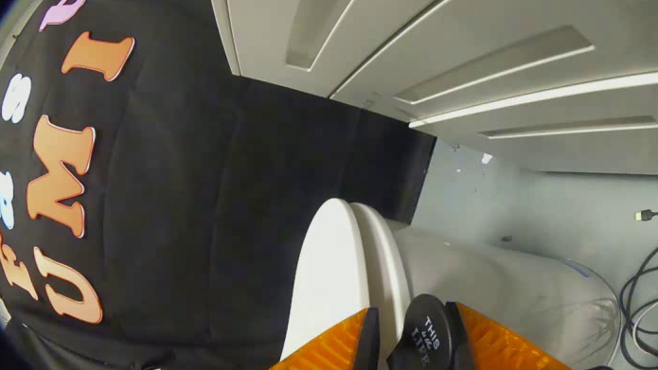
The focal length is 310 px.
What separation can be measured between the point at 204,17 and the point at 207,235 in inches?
31.88

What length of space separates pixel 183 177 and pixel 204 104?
0.26 meters

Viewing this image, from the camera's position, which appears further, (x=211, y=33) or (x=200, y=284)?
(x=200, y=284)

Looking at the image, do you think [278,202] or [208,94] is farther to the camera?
[278,202]

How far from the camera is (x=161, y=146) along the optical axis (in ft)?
2.87

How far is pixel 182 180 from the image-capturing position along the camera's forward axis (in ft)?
3.04

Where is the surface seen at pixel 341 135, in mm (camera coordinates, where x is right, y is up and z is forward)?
(37, 189, 1034)

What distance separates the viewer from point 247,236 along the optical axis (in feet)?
3.42

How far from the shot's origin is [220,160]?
95.0 cm

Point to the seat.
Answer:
(384, 260)

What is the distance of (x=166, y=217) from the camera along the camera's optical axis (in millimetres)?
934

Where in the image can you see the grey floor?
(550, 203)

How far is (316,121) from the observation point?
0.99 metres

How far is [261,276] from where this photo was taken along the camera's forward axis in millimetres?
1107

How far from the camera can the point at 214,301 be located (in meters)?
1.06

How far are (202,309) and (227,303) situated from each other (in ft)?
0.38

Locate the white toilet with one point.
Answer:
[522, 289]

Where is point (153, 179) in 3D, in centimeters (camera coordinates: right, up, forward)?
(-57.6, 2.2, 89.1)

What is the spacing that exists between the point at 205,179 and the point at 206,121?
0.673 ft

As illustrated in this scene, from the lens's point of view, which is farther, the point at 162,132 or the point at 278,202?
the point at 278,202
